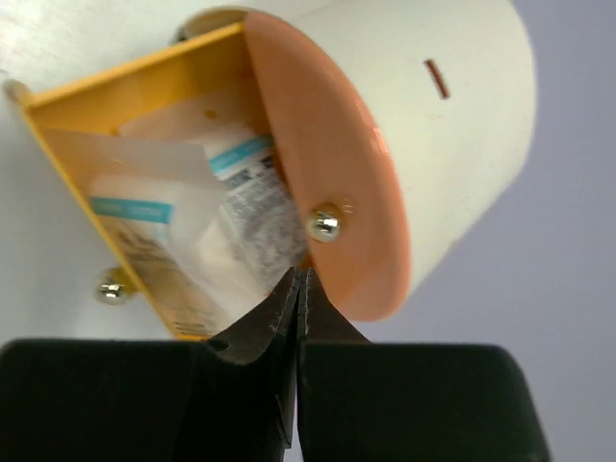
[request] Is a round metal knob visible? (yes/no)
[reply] Yes.
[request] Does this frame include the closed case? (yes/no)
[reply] No.
